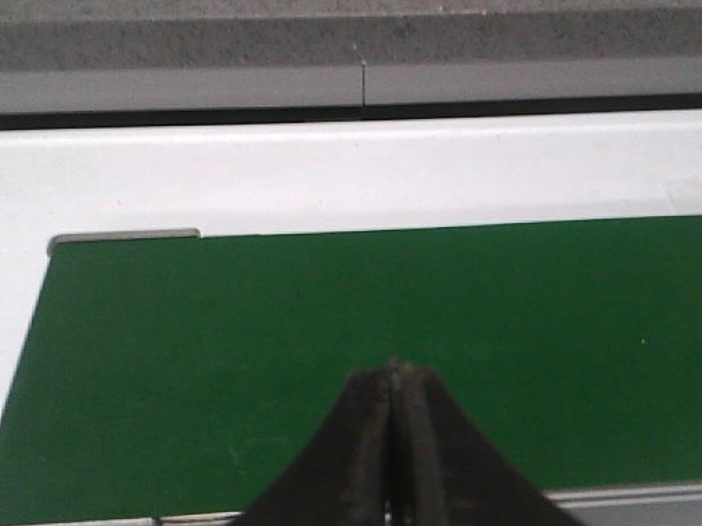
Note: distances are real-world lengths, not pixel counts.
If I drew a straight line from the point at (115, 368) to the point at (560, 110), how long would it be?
Approximately 38.3 cm
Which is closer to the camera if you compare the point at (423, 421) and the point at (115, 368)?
The point at (423, 421)
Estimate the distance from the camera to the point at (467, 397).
Approximately 30.9 cm
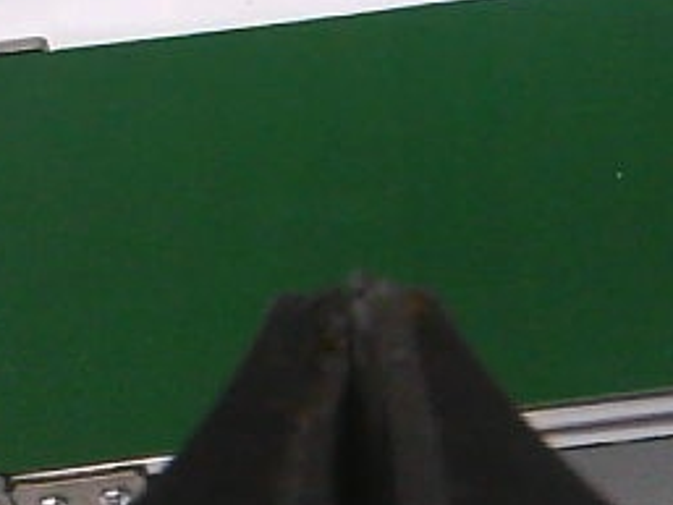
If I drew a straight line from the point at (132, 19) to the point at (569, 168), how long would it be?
Approximately 22.3 cm
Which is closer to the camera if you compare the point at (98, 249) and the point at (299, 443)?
The point at (299, 443)
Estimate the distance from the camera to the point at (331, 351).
Approximately 10.6 cm
